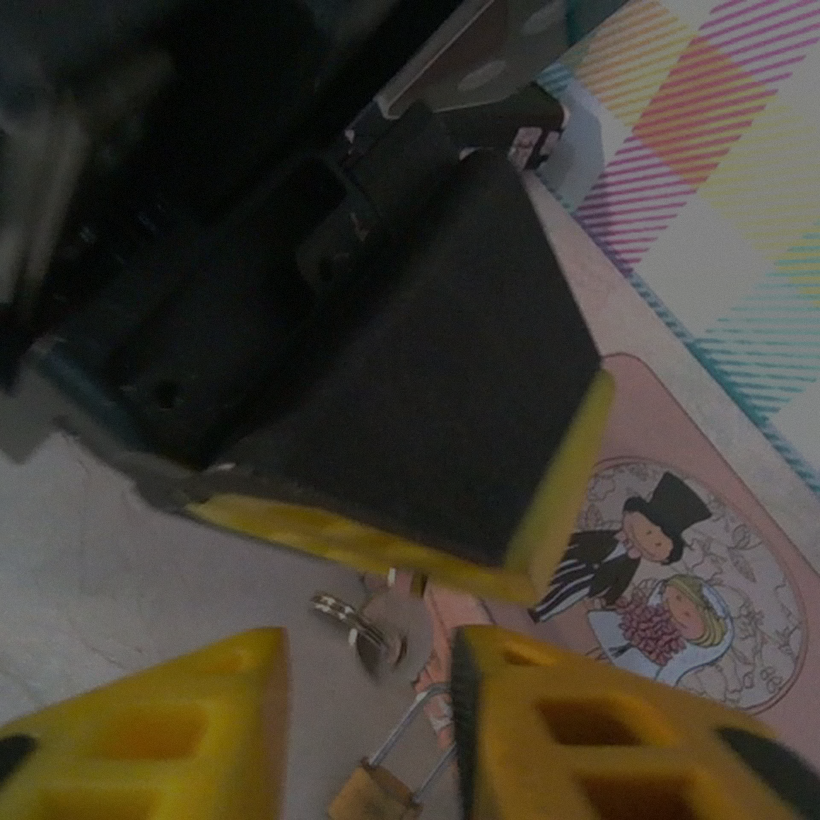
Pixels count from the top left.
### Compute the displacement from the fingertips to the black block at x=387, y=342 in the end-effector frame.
1mm to the right, then 46mm up, then 5mm forward

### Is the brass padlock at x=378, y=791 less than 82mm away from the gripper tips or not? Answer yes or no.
no

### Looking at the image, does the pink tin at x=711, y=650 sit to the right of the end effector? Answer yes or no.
yes

